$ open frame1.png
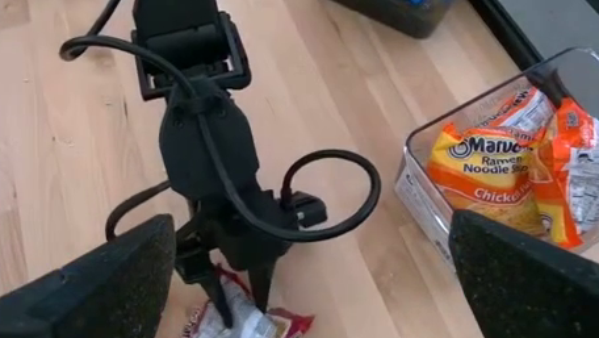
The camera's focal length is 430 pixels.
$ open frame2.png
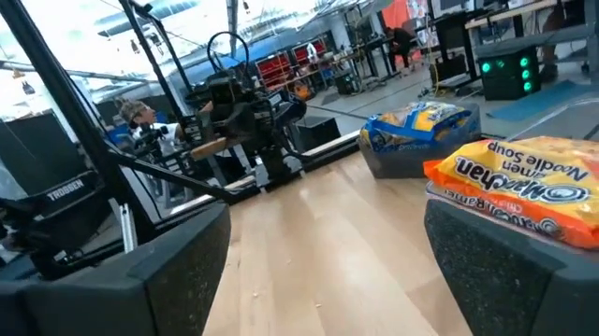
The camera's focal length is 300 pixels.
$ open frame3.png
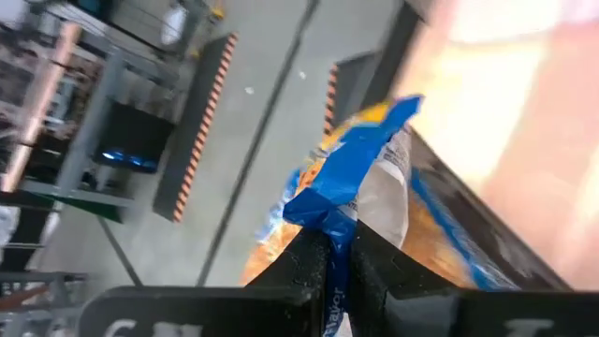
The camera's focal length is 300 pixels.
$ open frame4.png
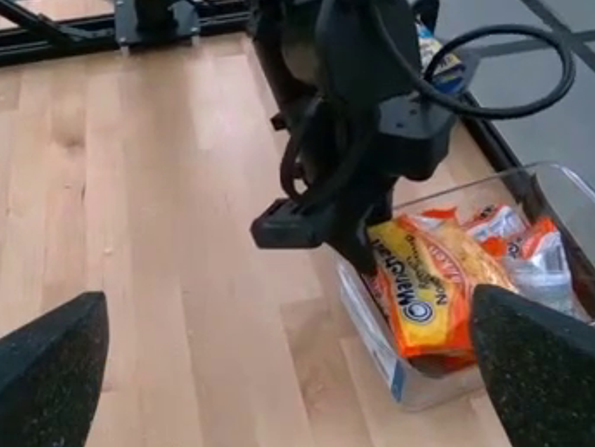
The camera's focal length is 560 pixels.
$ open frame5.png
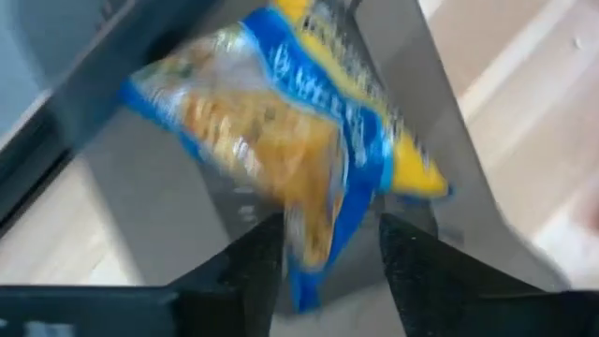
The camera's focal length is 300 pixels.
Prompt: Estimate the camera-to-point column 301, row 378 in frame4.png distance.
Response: About 51.2cm.

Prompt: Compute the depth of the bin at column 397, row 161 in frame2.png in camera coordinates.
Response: About 54.6cm.

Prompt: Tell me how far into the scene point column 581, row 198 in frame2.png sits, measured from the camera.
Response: About 17.7cm.

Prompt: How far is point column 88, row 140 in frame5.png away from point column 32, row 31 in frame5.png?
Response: About 6.9cm.

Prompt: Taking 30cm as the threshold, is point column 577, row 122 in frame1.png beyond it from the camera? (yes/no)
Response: Yes.

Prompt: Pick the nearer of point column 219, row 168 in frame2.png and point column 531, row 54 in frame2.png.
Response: Point column 219, row 168 in frame2.png.

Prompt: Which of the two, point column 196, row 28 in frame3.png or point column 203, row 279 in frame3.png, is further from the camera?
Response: Point column 196, row 28 in frame3.png.

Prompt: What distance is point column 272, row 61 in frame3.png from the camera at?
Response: About 186.5cm.

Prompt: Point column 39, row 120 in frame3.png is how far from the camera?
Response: About 220.2cm.

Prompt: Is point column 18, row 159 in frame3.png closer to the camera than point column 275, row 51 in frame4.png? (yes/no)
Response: No.

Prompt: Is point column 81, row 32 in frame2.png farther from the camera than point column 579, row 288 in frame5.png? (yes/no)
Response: Yes.

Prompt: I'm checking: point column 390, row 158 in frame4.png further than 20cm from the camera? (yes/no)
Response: Yes.

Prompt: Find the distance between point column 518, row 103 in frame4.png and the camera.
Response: About 216.5cm.

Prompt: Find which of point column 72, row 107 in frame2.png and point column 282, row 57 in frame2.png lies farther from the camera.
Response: Point column 282, row 57 in frame2.png.

